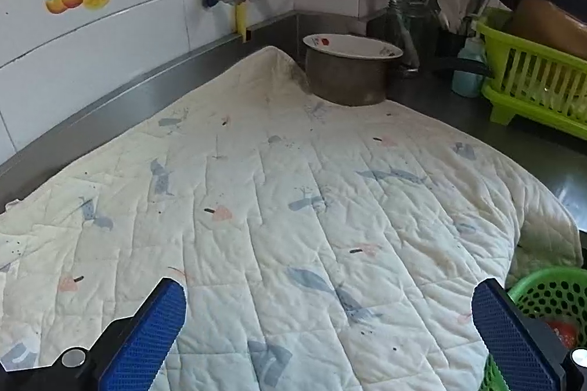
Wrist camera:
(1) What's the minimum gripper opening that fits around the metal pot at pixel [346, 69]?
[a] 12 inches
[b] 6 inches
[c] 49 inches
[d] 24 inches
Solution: b
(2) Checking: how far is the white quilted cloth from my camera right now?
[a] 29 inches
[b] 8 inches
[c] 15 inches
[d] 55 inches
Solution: c
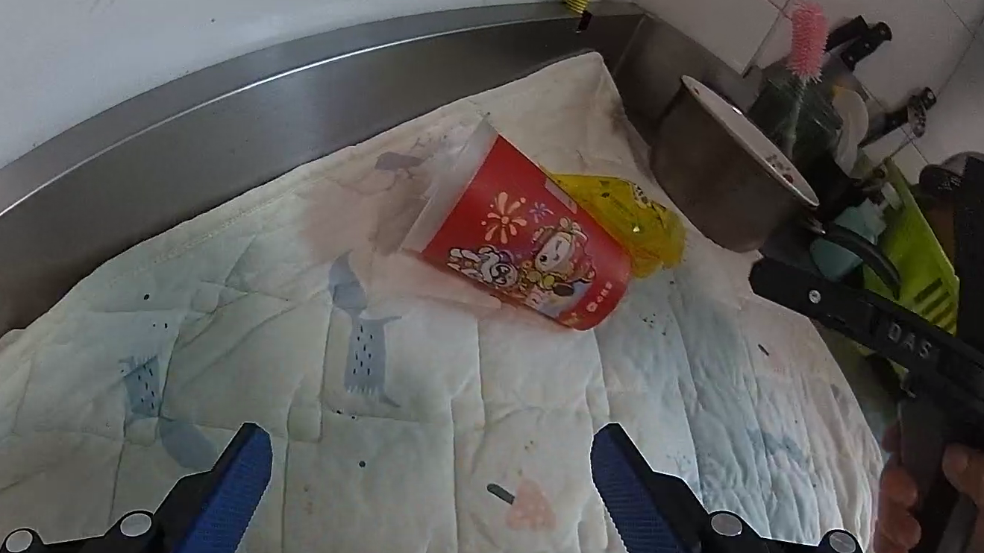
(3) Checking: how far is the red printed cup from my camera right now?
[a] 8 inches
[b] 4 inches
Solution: a
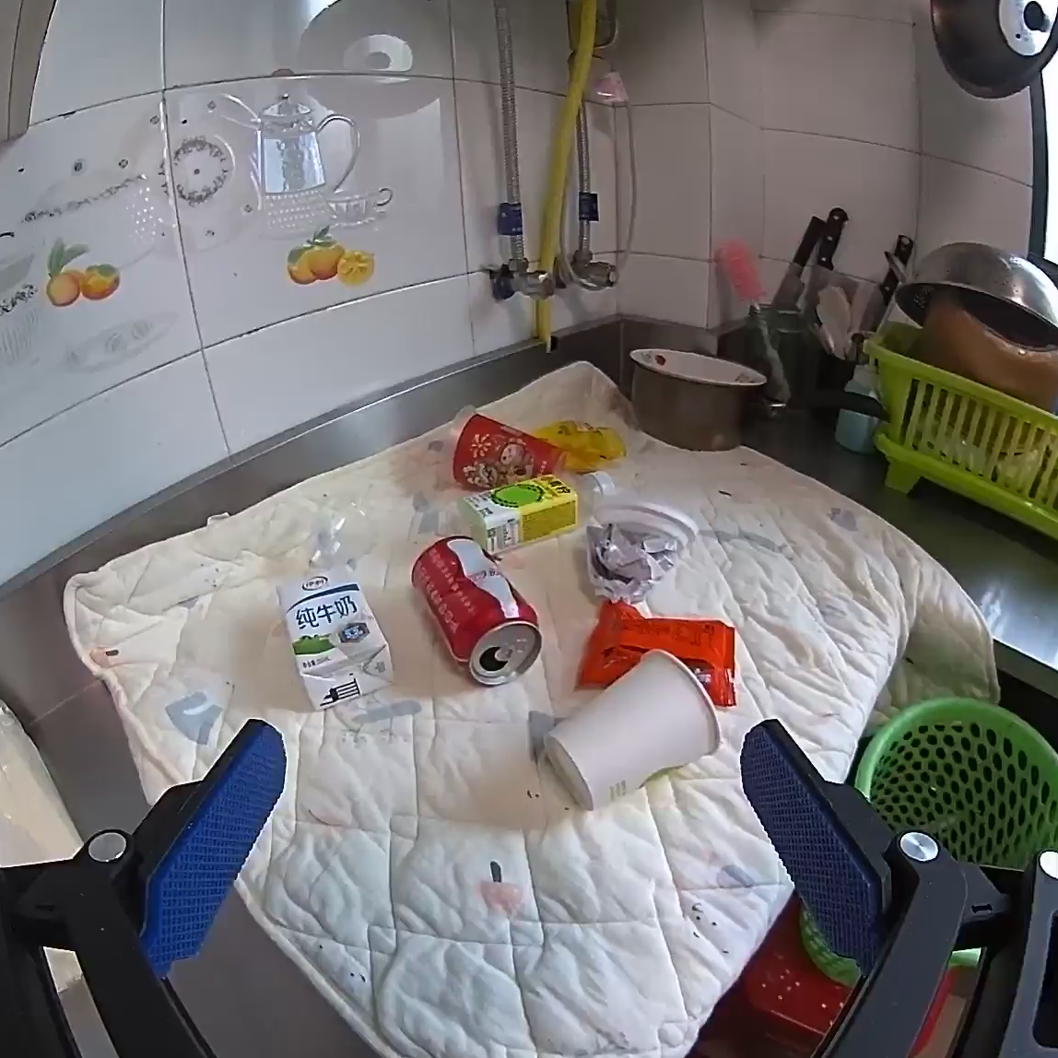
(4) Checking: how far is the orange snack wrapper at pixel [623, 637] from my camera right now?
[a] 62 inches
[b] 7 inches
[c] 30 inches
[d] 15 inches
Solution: d
